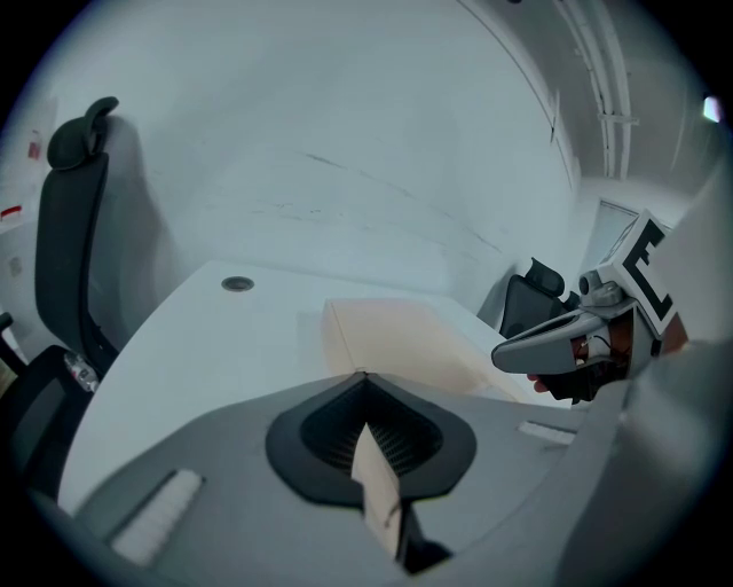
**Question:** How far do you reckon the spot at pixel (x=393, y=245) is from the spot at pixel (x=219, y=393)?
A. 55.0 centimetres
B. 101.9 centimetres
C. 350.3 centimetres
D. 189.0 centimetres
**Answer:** A.

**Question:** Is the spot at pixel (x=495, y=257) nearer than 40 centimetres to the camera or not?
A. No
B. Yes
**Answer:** A.

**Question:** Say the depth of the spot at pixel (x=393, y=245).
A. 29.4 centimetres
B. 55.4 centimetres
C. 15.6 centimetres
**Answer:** B.

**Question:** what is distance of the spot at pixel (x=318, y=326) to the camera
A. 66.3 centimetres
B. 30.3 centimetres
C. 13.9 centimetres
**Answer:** B.

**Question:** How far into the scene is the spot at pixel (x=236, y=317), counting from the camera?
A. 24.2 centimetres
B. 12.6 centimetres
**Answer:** A.

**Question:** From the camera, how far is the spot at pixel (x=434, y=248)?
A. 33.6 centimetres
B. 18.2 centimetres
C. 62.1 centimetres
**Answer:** C.

